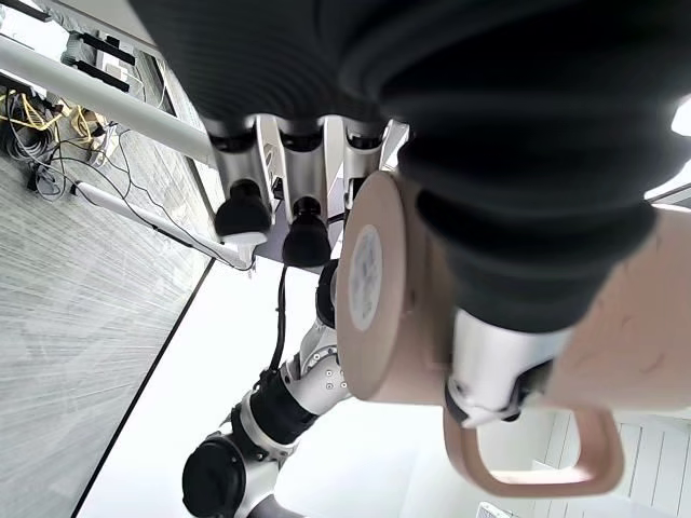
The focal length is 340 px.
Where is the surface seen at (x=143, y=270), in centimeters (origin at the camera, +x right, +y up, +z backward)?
(-120.0, 4.1, -190.6)

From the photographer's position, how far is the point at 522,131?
4.6 cm

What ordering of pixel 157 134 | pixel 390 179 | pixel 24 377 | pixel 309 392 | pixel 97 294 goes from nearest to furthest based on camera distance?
pixel 390 179 < pixel 309 392 < pixel 157 134 < pixel 24 377 < pixel 97 294

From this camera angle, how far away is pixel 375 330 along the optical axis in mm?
92

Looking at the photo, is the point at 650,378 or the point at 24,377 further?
the point at 24,377

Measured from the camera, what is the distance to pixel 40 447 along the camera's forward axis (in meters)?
1.615

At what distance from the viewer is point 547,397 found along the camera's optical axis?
0.100 meters

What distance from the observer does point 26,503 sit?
167.7cm

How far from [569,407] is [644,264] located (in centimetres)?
4.7

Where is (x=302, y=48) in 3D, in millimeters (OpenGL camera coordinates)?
(-9, 41, -60)

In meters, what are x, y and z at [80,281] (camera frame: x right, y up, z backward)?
(-1.142, -0.015, -1.396)

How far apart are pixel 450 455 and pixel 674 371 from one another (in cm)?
7.0

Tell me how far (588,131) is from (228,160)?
0.106 metres

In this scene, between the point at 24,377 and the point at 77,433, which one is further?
the point at 77,433

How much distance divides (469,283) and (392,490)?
7.761ft

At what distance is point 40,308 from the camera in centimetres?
123.6

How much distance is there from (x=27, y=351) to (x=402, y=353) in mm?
1751

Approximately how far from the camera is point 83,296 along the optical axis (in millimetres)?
1467

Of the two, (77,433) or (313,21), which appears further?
(77,433)

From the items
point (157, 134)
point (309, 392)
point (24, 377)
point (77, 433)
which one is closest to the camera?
point (309, 392)

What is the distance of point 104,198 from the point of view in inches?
44.87

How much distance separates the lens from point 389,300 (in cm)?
8.3

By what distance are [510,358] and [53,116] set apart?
1.280 metres
